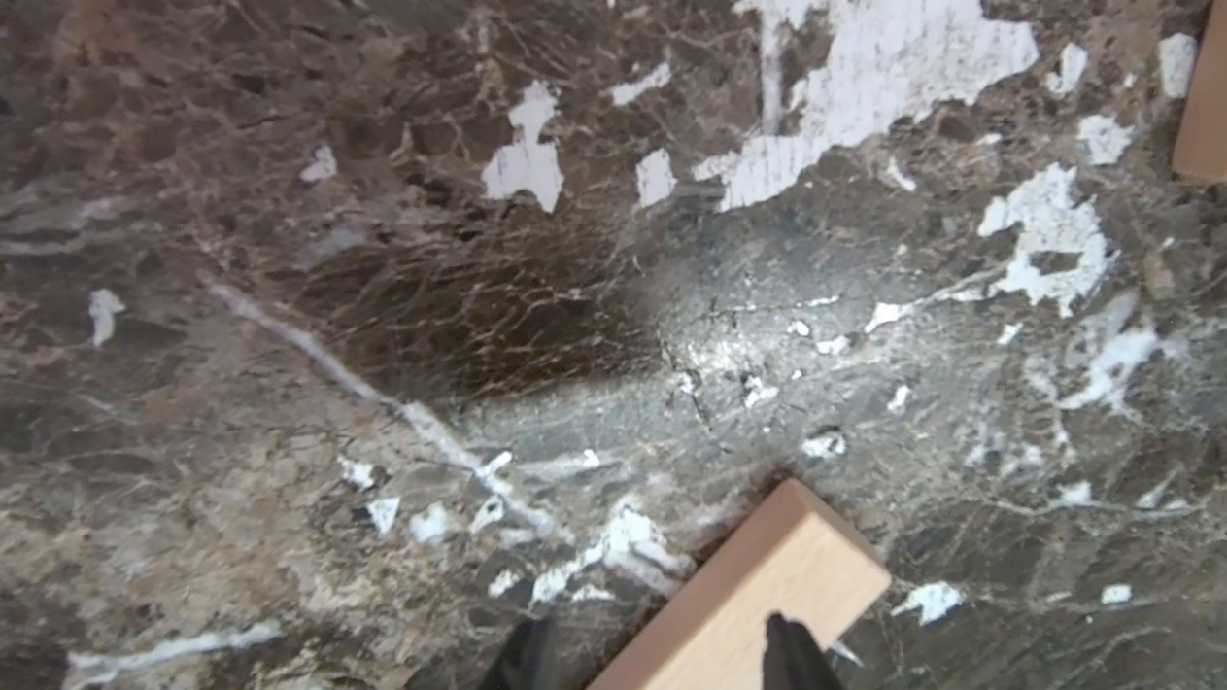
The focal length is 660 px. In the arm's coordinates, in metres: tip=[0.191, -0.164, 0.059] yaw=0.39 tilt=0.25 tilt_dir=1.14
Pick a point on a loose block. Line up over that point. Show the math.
Loose block: pixel (718, 666)
Spot straight below the gripper: (621, 466)
Gap right in the image ≈ 0.018 m
Gap up in the image ≈ -0.042 m
Image right, in the arm's axes = (cos(yaw), sin(yaw)) = (cos(0.39), sin(0.39)) = (0.925, 0.380)
Image up, in the arm's axes = (-sin(yaw), cos(yaw)) = (-0.380, 0.925)
Move = gap right × image right + gap up × image up = 0.018 × (0.925, 0.380) + (-0.042) × (-0.380, 0.925) = (0.033, -0.032) m
Target = tip + move = (0.191, -0.164) + (0.033, -0.032) = (0.224, -0.196) m
Distance to move = √(0.033² + (-0.032)²) = 0.046 m
Lined up before the move (within 0.02 m)? 0.046 ≥ 0.02, so no
